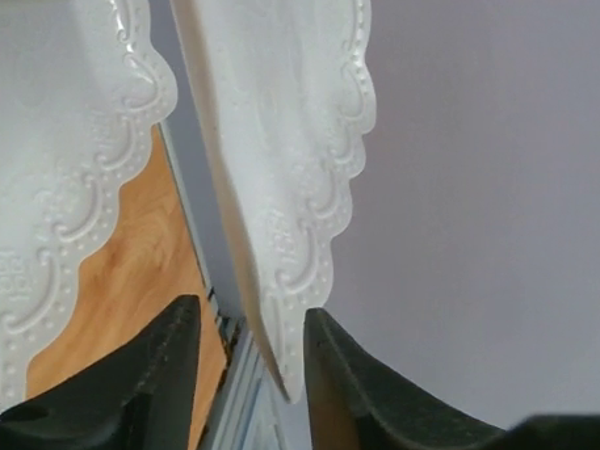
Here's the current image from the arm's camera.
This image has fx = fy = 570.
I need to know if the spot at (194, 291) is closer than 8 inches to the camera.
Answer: No.
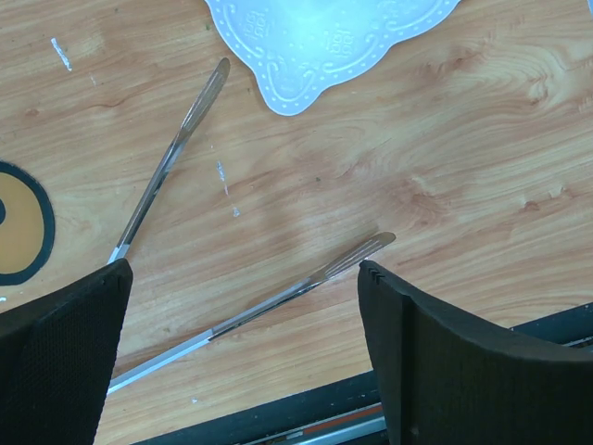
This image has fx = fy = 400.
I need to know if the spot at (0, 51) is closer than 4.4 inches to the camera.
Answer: No.
